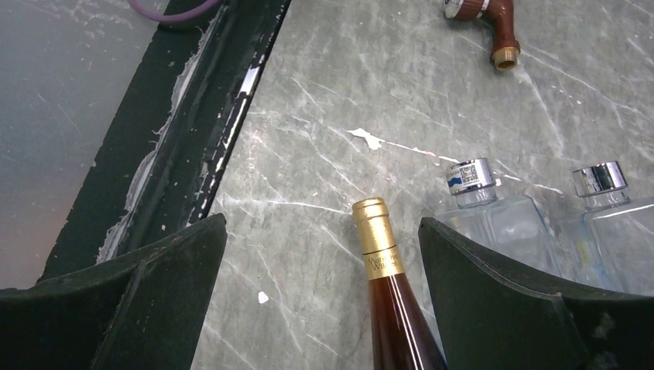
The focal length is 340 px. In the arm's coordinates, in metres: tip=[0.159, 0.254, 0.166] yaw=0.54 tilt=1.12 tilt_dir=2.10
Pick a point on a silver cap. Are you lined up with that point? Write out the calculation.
Silver cap: pixel (598, 179)
Spot straight below the gripper: (323, 247)
Gap right in the image ~ 0.214 m
Gap up in the image ~ 0.050 m
Image right, in the arm's axes = (cos(yaw), sin(yaw)) = (cos(0.54), sin(0.54)) = (0.858, 0.514)
Image up, in the arm's axes = (-sin(yaw), cos(yaw)) = (-0.514, 0.858)
Move = gap right * image right + gap up * image up = 0.214 * (0.858, 0.514) + 0.050 * (-0.514, 0.858) = (0.158, 0.153) m
Goal = tip + move = (0.159, 0.254) + (0.158, 0.153) = (0.317, 0.407) m
Distance to move = sqrt(0.158**2 + 0.153**2) = 0.220 m
Lined up (within 0.02 m)? 0.220 >= 0.02, so no
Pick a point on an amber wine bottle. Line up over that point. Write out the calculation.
Amber wine bottle: pixel (405, 350)
Spot straight below the gripper: (323, 247)
Gap right in the image ~ 0.061 m
Gap up in the image ~ -0.076 m
Image right, in the arm's axes = (cos(yaw), sin(yaw)) = (cos(0.54), sin(0.54)) = (0.858, 0.514)
Image up, in the arm's axes = (-sin(yaw), cos(yaw)) = (-0.514, 0.858)
Move = gap right * image right + gap up * image up = 0.061 * (0.858, 0.514) + (-0.076) * (-0.514, 0.858) = (0.091, -0.034) m
Goal = tip + move = (0.159, 0.254) + (0.091, -0.034) = (0.250, 0.220) m
Distance to move = sqrt(0.091**2 + (-0.034)**2) = 0.097 m
Lined up before the move (within 0.02 m)? 0.097 >= 0.02, so no
